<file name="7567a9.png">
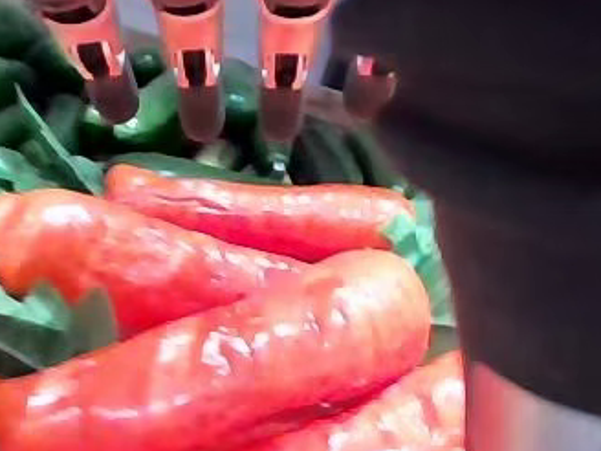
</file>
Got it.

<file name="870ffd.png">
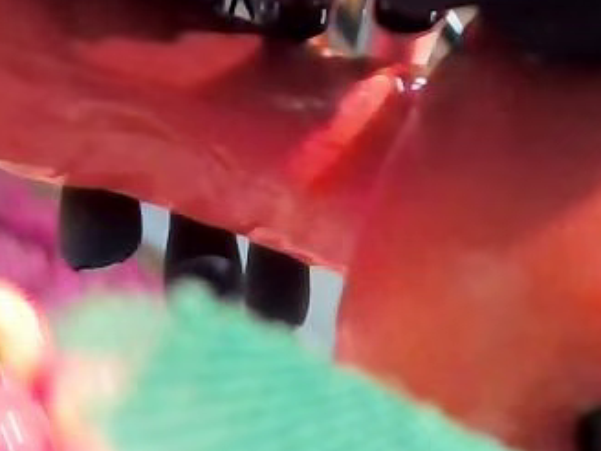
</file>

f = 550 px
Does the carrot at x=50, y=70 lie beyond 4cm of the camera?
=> Yes
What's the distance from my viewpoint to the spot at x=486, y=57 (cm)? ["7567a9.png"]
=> 5.6
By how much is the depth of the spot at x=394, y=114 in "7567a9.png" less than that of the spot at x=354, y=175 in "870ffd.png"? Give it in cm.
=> 2.3
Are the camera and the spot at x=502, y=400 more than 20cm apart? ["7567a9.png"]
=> No
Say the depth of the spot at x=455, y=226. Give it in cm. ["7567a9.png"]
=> 6.6
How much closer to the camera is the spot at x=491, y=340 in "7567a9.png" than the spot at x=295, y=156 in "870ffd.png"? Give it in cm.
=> 2.2
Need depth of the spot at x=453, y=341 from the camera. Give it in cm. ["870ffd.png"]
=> 6.8
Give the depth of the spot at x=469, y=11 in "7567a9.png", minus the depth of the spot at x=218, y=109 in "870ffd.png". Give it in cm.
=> -3.2
